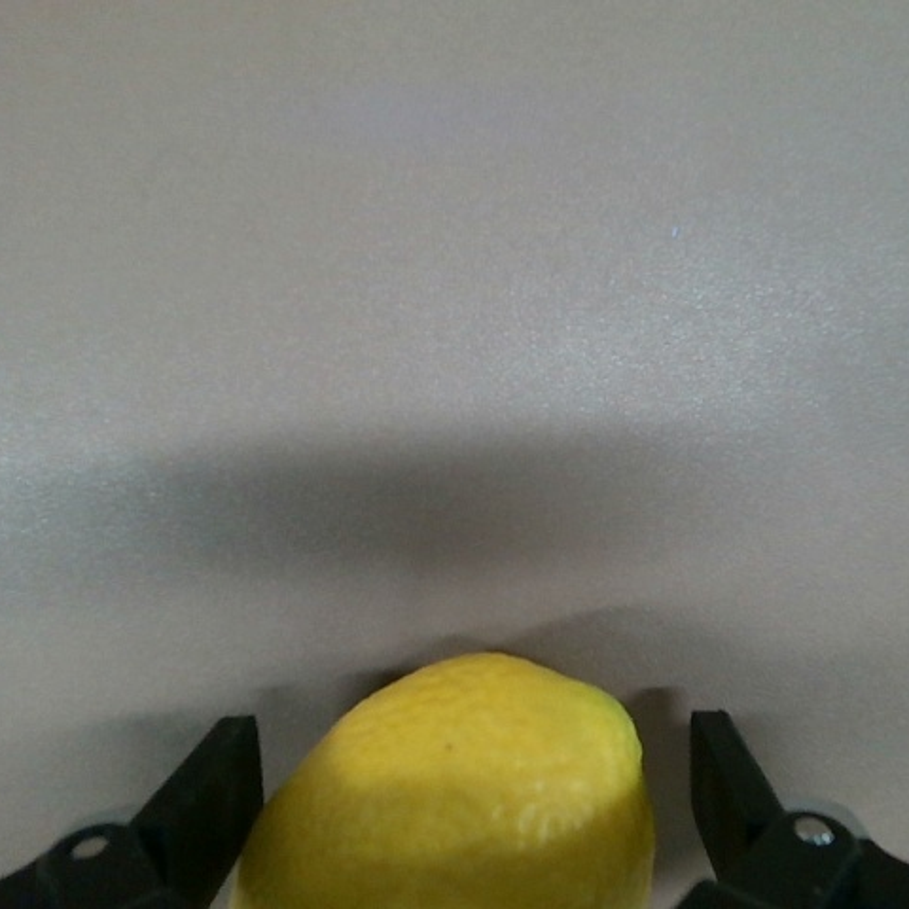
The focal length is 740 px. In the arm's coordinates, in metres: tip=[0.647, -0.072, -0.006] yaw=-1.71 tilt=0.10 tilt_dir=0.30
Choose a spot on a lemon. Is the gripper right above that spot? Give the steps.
Lemon: pixel (480, 784)
Going straight down, the gripper lands at: (477, 724)
Offset right in the image ~ 0.005 m
Offset up in the image ~ 0.007 m (measured in the arm's xy plane; from this camera angle, the point appears below the landing spot)
Image right, in the arm's axes = (cos(yaw), sin(yaw)) = (cos(-1.71), sin(-1.71)) = (-0.139, -0.990)
Image up, in the arm's axes = (-sin(yaw), cos(yaw)) = (0.990, -0.139)
Move = offset right * image right + offset up * image up = 0.005 * (-0.139, -0.990) + 0.007 * (0.990, -0.139) = (0.006, -0.006) m
Target = tip + move = (0.647, -0.072) + (0.006, -0.006) = (0.653, -0.078) m
Distance to move = sqrt(0.006**2 + (-0.006)**2) = 0.008 m
Lined up (within 0.02 m)? 0.008 < 0.02, so yes
